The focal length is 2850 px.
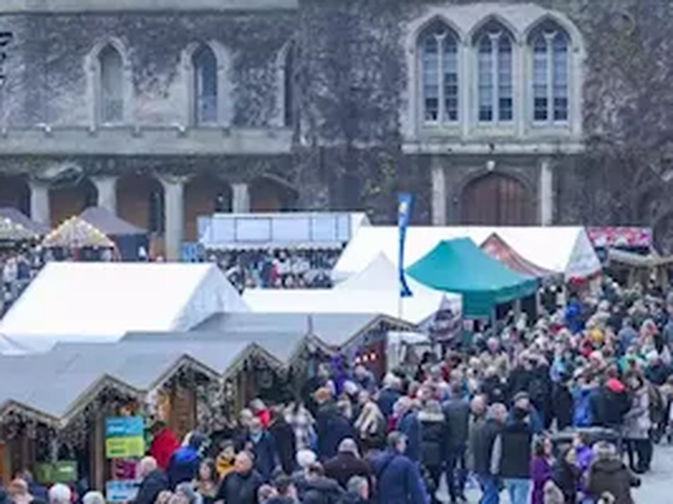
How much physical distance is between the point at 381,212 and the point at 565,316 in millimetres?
23121

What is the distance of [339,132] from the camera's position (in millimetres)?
61855

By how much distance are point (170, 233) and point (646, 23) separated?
11.4 meters

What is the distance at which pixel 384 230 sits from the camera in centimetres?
4188

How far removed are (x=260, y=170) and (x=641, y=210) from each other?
844 centimetres

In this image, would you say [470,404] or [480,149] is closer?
[470,404]

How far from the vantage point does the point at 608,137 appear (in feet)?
199

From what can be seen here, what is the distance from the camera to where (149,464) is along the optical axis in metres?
20.7

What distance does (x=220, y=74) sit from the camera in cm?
6501

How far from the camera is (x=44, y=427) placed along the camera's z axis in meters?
21.7

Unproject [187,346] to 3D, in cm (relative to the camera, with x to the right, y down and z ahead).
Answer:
(-133, 85, 2558)

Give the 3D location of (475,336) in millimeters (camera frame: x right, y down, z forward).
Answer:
(1728, 1053, 35451)

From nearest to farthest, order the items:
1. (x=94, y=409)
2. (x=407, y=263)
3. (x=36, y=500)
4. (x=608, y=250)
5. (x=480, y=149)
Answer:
(x=36, y=500)
(x=94, y=409)
(x=407, y=263)
(x=608, y=250)
(x=480, y=149)

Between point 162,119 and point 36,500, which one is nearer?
point 36,500

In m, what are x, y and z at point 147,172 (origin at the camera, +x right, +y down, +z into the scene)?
(-4.17, -1.75, 63.05)

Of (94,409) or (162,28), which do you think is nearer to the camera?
(94,409)

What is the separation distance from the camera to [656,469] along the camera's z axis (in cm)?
2694

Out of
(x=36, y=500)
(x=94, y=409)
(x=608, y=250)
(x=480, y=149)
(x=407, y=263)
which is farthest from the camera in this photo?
(x=480, y=149)

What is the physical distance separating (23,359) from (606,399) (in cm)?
546

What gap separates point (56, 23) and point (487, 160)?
35.7 feet

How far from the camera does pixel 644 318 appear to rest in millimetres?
36086

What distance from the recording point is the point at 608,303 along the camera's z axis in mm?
39938

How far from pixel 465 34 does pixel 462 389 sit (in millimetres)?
36350
